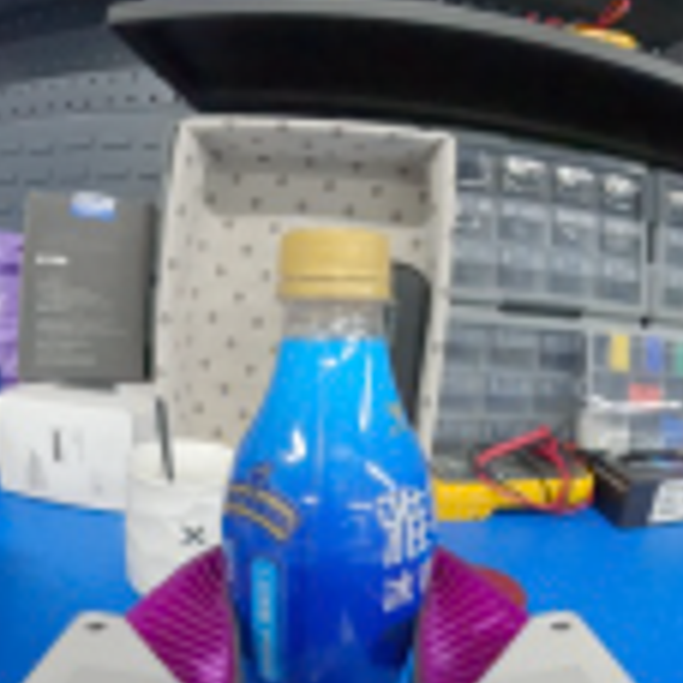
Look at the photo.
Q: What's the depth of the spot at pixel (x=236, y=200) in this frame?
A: The depth is 522 millimeters.
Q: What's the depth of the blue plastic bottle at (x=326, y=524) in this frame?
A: The depth is 96 millimeters.
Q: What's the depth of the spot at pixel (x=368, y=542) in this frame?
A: The depth is 97 millimeters.
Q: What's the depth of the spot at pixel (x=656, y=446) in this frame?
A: The depth is 495 millimeters.
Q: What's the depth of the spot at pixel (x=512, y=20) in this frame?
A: The depth is 383 millimeters.
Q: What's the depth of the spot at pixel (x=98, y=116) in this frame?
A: The depth is 685 millimeters.
